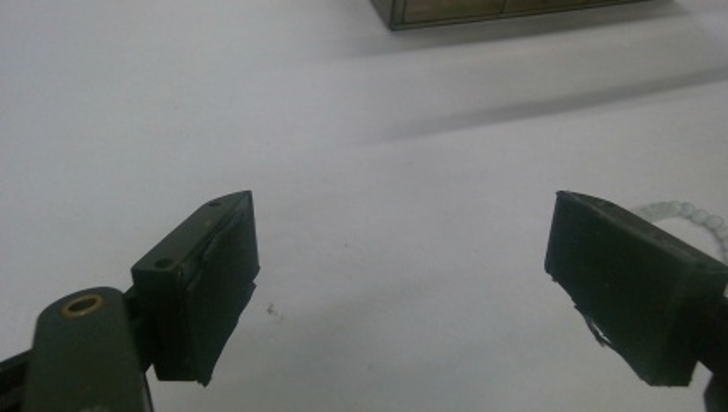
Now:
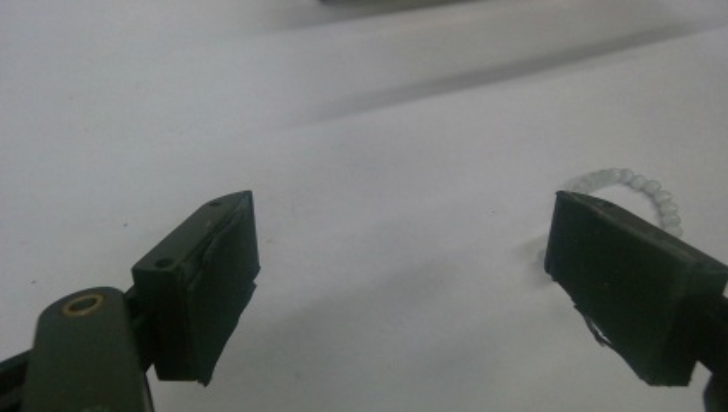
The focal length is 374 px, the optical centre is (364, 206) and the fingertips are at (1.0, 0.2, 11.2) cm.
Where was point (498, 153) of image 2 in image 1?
[557, 179]
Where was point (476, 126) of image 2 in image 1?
[536, 152]
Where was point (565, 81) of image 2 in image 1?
[625, 115]
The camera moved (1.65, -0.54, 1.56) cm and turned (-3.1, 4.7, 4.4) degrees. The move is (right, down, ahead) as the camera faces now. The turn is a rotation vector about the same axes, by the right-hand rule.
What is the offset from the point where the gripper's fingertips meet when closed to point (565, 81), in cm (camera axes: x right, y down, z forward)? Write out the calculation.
Same point in image 1: (625, 115)
Lens distortion: small, but the shift is too small to rely on once the turn is undone
Depth ~ 20.1 cm
Right of the camera = (x - centre x) * depth / focal length = (565 - 364) * 20.1 / 374 = 10.8 cm
Down from the camera = (y - centre y) * depth / focal length = (81 - 206) * 20.1 / 374 = -6.7 cm
From the fingertips = (right, down, depth) - fingertips = (10.8, -6.7, 20.1) - (1.0, 0.2, 11.2) = (9.8, -6.9, 8.9) cm
Between the fingers? no
